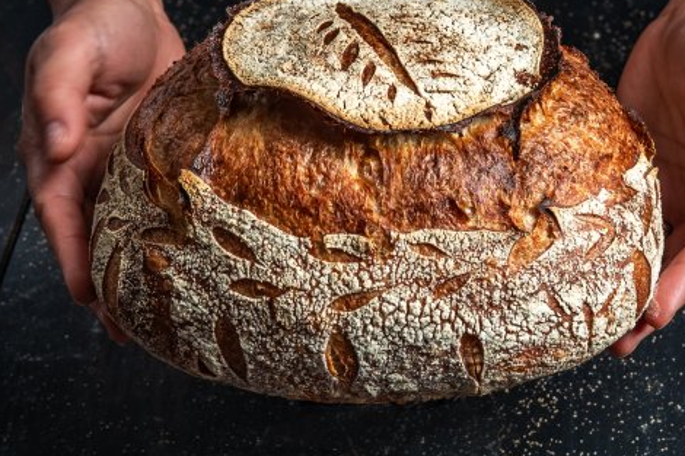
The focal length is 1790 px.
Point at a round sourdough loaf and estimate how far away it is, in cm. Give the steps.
Pixel: (381, 198)
Endpoints: (96, 211), (656, 190)
Apparent size = √((656 − 96)² + (211 − 190)²) = 560 px
Real size ≈ 26.0 cm
Depth = focal length × real size / apparent size = 1790 × 26.0 / 560 = 83.1 cm
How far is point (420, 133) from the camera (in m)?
0.816
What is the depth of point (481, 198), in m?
0.824
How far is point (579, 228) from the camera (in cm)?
83.0
